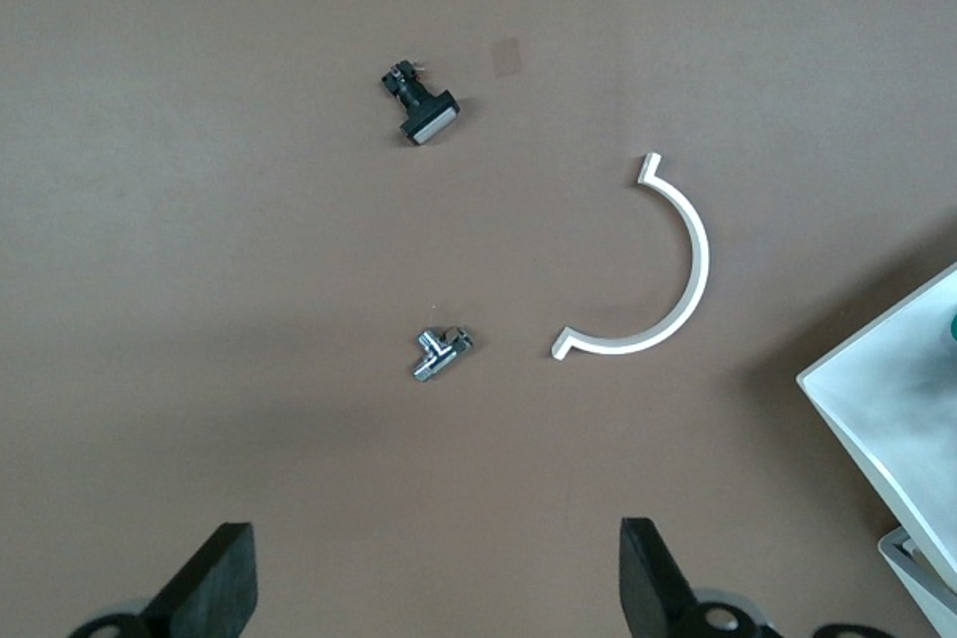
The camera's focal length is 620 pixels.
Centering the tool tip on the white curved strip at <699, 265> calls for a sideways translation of 20 centimetres to the right.
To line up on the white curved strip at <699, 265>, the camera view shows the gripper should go up.
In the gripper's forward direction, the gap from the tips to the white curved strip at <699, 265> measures 38 centimetres.
